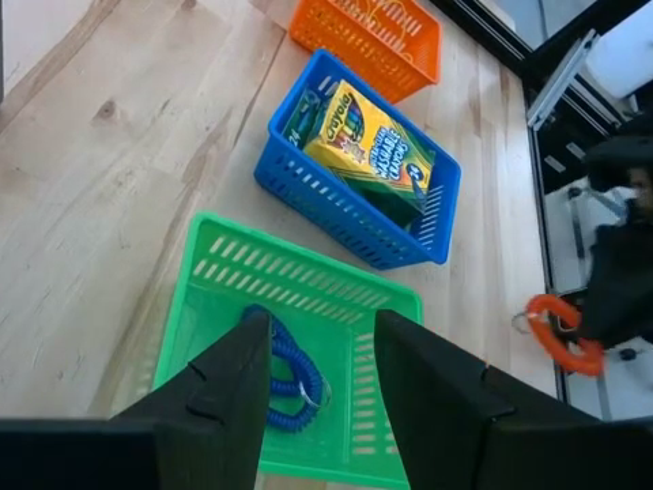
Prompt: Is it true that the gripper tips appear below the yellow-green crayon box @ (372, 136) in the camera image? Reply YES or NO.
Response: YES

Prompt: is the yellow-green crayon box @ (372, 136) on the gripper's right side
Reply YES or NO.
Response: YES

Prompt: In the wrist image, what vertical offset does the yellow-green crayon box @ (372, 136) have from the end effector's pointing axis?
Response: up: 2.3 cm

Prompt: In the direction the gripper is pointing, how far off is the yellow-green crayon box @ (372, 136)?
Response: 22.9 cm

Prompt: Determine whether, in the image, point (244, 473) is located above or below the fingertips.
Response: below

